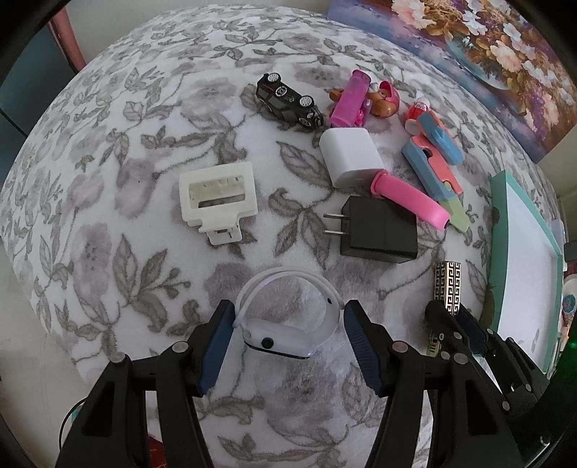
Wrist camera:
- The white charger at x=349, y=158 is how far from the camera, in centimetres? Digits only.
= 14.6
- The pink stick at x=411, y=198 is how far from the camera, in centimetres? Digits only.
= 12.7
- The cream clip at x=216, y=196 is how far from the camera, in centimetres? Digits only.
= 15.2
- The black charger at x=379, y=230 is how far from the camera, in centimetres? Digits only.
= 13.7
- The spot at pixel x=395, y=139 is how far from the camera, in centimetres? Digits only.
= 18.7
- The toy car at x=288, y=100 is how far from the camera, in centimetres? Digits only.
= 15.4
